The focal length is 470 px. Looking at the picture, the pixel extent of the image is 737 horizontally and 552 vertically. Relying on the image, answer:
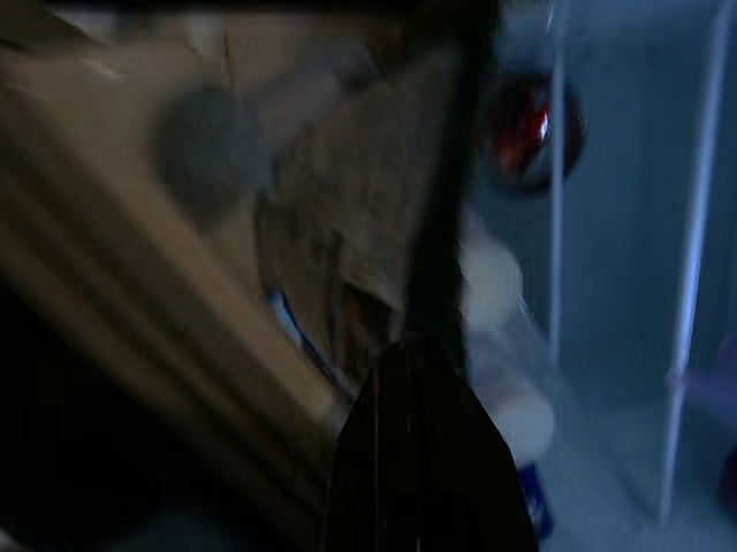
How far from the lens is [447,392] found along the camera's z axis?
3.23 inches

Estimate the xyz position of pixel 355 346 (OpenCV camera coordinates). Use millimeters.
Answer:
(-4, 21, 128)

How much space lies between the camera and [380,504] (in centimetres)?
6.7

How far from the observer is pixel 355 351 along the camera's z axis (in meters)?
0.126

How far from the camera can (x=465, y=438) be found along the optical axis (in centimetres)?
7.4

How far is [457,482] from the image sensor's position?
6.9cm

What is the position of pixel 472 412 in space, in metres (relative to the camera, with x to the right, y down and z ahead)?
(0.018, 0.025, 0.080)

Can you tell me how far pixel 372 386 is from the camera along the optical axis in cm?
8.8

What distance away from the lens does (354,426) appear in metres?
0.081

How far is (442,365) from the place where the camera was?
9.0 cm

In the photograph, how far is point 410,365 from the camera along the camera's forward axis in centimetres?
9.2

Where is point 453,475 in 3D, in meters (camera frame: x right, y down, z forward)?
(0.013, 0.031, 0.069)
